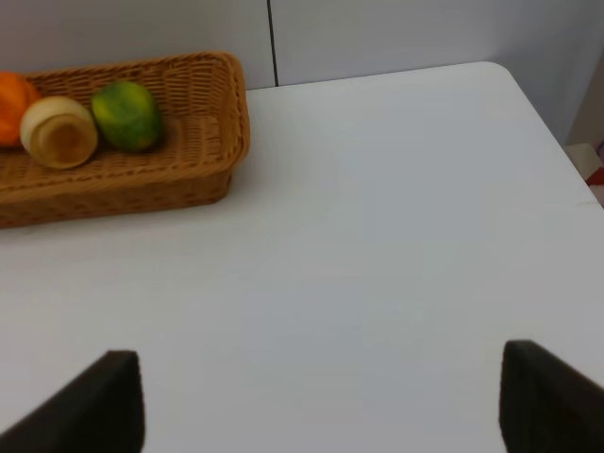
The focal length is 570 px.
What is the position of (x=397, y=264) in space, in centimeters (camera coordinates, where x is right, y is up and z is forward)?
(8.1, -2.7, 47.2)

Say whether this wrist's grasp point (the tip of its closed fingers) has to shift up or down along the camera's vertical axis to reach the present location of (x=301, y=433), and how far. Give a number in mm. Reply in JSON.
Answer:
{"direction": "down", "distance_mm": 103}

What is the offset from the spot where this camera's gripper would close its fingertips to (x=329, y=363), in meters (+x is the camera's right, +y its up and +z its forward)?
(0.017, -0.065, 0.294)

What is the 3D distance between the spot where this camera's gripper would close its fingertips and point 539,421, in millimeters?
42

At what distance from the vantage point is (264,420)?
388 mm

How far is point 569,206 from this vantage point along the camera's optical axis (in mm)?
504

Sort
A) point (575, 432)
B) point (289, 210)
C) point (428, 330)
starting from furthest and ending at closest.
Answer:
1. point (289, 210)
2. point (428, 330)
3. point (575, 432)

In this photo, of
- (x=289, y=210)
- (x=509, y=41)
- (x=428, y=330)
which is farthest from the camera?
(x=509, y=41)

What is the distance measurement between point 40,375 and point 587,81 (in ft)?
2.22

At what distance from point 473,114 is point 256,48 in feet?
0.81

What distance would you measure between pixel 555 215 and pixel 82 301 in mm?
407

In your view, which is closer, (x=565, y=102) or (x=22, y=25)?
(x=22, y=25)

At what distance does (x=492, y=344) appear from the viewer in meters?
0.41

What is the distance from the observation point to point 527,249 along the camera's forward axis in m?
0.47

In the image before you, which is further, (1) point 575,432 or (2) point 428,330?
(2) point 428,330

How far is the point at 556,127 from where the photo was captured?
2.483 feet

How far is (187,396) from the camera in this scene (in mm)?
406

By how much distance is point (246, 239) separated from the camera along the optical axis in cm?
50.7

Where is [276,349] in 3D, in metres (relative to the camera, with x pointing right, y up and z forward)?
(-0.018, -0.088, 0.426)

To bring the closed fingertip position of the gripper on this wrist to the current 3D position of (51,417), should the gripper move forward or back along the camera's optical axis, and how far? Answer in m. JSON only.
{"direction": "back", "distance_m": 0.030}

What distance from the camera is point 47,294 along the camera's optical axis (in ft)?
1.58

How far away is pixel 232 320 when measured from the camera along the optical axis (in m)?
0.45

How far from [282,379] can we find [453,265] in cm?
16.9

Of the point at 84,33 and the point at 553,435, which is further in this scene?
the point at 84,33

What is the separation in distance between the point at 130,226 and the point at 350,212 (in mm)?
204

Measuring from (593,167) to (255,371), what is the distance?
0.55 metres

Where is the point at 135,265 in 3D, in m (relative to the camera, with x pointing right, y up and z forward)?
(-0.143, -0.029, 0.496)
